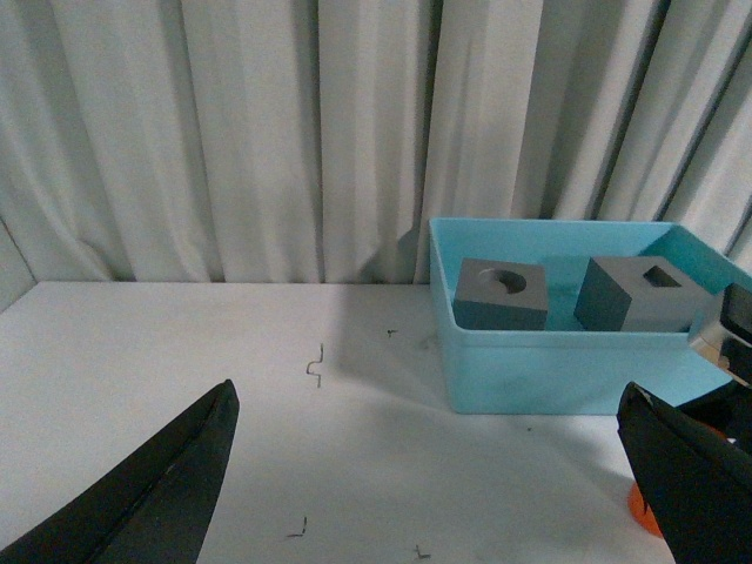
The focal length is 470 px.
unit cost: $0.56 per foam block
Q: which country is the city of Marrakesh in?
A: Marrakesh is in Morocco.
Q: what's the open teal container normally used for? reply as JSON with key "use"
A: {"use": "holding or storing items"}
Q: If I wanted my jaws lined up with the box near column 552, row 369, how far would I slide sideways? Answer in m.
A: Something like 0.145 m right.
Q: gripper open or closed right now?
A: open, fingers wide apart
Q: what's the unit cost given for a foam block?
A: $0.56 per block
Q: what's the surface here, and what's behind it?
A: It's a white tabletop with pale curtains hanging behind it.
